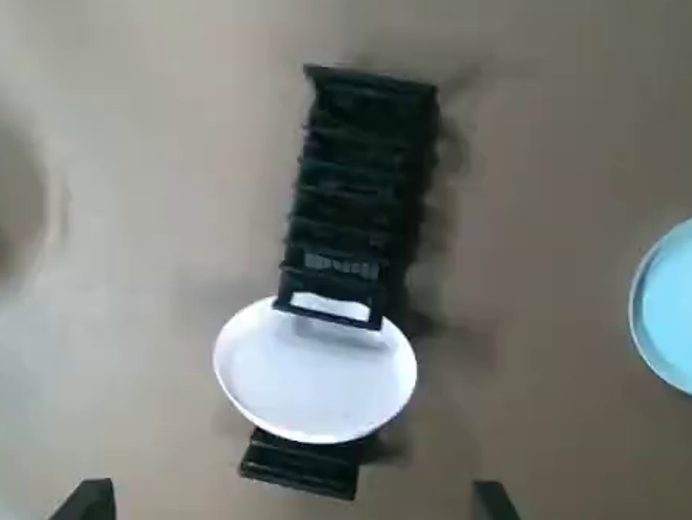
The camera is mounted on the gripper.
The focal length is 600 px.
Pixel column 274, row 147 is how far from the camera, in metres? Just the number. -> 0.622
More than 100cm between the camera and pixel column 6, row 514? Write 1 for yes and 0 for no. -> 0
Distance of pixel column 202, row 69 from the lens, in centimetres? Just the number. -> 62.0
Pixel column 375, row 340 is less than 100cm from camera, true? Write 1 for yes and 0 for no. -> 1
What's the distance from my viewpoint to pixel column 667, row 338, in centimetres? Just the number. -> 60.4
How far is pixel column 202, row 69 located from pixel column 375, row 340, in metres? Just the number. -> 0.328
